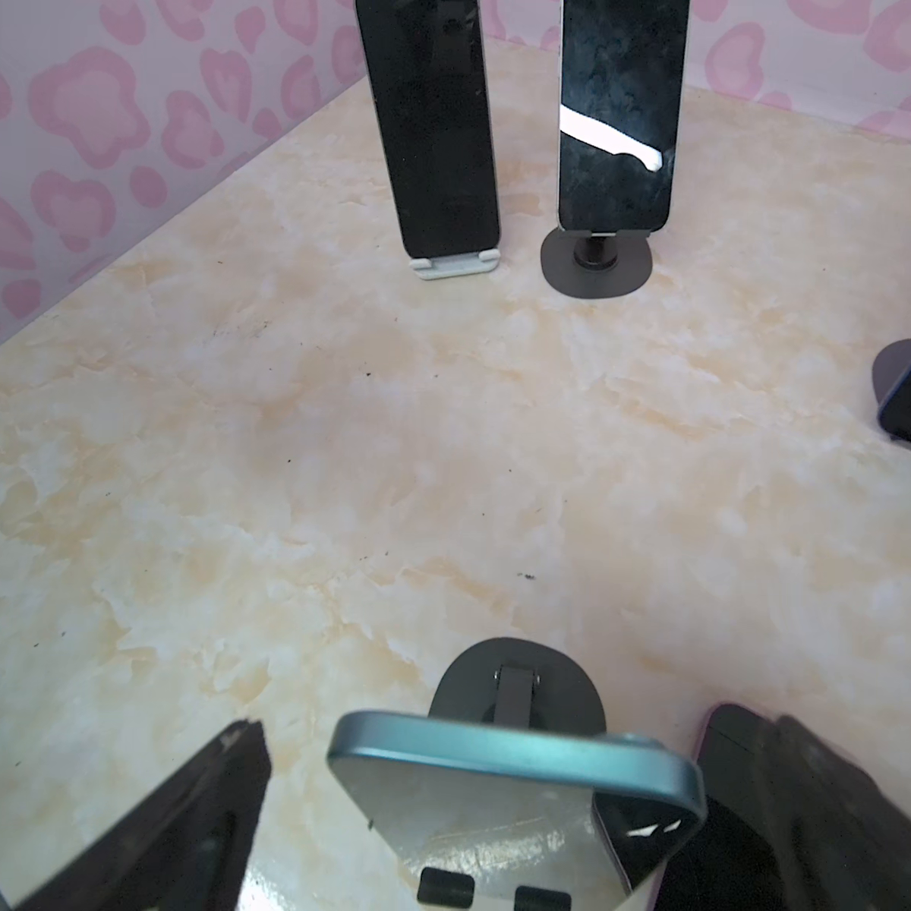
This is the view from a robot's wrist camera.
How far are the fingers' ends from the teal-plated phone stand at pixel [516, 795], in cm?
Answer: 0.8
